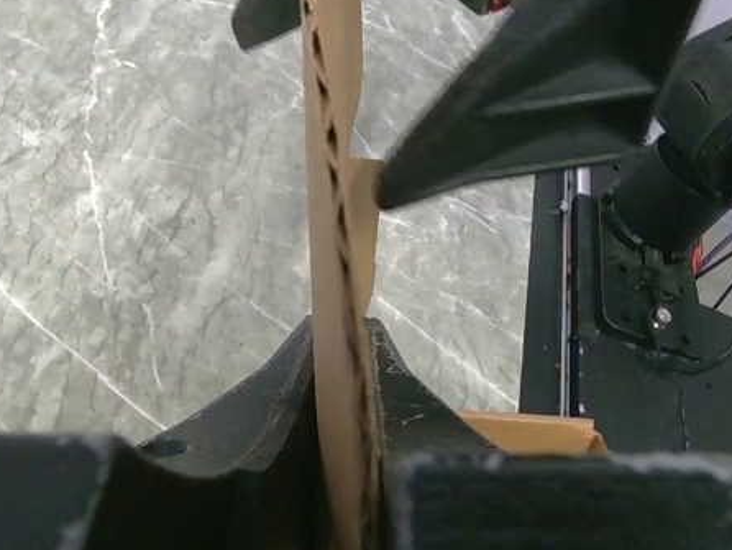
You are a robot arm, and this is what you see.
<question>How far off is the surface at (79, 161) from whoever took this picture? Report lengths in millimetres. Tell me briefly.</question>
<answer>From the lens, the surface at (79, 161) is about 346 mm away.</answer>
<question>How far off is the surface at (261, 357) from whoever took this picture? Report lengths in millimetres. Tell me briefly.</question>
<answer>From the lens, the surface at (261, 357) is about 308 mm away.</answer>
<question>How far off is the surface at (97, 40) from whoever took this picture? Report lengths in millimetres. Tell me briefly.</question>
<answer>From the lens, the surface at (97, 40) is about 407 mm away.</answer>
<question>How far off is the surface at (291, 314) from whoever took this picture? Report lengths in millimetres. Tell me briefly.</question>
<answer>From the lens, the surface at (291, 314) is about 327 mm away.</answer>
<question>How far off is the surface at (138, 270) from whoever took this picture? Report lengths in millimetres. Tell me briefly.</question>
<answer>From the lens, the surface at (138, 270) is about 317 mm away.</answer>
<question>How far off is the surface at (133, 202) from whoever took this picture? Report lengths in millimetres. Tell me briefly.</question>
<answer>From the lens, the surface at (133, 202) is about 340 mm away.</answer>
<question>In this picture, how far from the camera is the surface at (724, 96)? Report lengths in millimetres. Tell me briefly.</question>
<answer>The surface at (724, 96) lies at roughly 325 mm from the camera.</answer>
